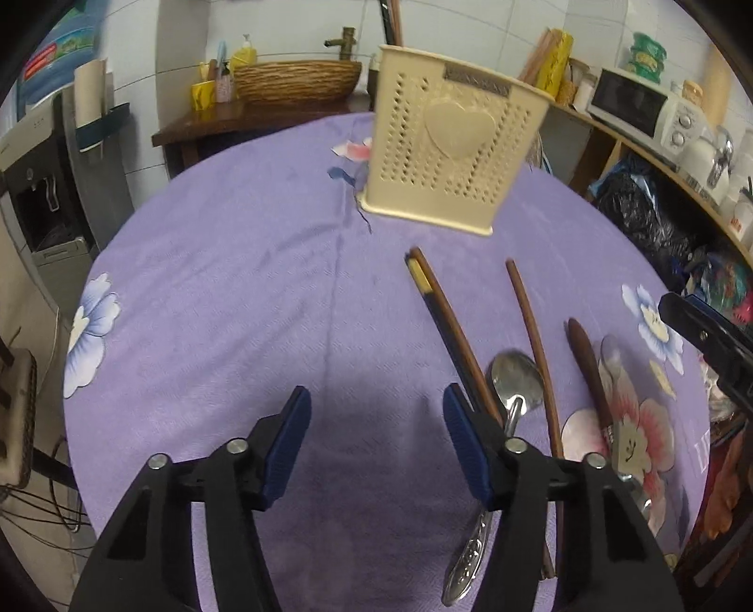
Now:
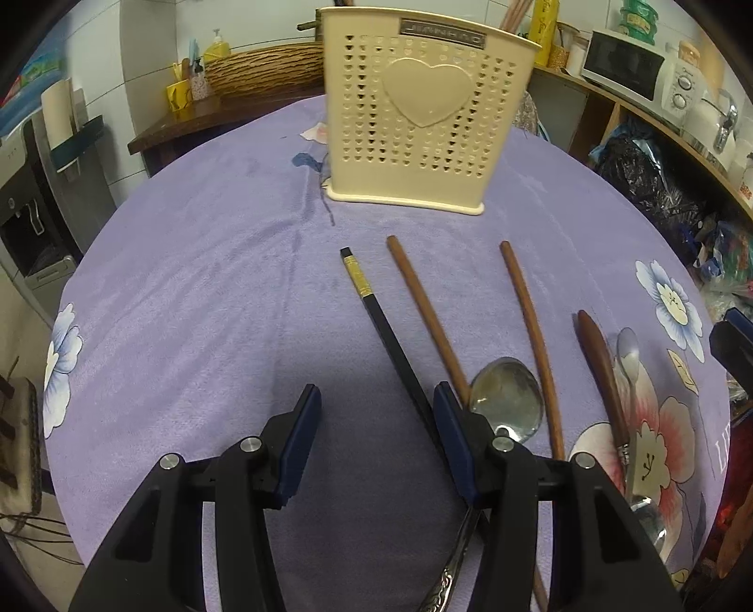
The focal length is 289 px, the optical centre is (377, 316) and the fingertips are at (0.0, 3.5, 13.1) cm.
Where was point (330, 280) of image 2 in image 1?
[369, 278]
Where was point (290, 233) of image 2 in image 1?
[333, 235]
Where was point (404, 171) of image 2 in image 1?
[431, 194]
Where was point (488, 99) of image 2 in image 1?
[506, 139]
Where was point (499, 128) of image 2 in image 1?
[512, 165]
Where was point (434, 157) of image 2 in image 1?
[457, 184]
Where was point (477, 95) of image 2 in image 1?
[497, 136]
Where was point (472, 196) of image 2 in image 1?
[484, 220]
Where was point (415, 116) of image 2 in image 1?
[446, 148]
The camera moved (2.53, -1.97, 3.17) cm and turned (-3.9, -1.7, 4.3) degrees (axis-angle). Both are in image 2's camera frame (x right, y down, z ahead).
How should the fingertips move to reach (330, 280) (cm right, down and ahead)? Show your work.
In image 1: (369, 278)
Lens distortion: small
Corrected for the turn = (369, 278) rotated by (3.9, 1.7, -4.3) degrees = (374, 258)
Shift in x = 374 - 330 = 44 px
Pixels from centre = 374 - 377 = -3 px
Depth = (focal length · move right - pixels from centre · move ahead) / shift = (289 · 2.53 - (-3) · 3.17) / 44 = (731.17 - (-9.51)) / 44 = 740.68 / 44 = 16.8 cm
Right of the camera = (x - centre x) · depth / focal length = (330 - 377) · 16.8 / 289 = -2.7 cm
Down from the camera = (y - centre y) · depth / focal length = (280 - 316) · 16.8 / 289 = -2.1 cm
Offset = (right, down, depth) - fingertips = (-2.7, -2.1, 16.8) - (0.0, 3.5, 13.1) = (-2.7, -5.6, 3.7) cm
Between the fingers? no
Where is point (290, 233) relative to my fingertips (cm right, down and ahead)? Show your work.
In image 1: (333, 235)
Lens distortion: too large to triangulate
Depth ≈ 18.7 cm
Right of the camera ≈ -6.0 cm
Down from the camera ≈ -5.7 cm
Offset = (right, down, depth) - fingertips = (-6.0, -5.7, 18.7) - (0.0, 3.5, 13.1) = (-6.0, -9.2, 5.6) cm
Between the fingers? no
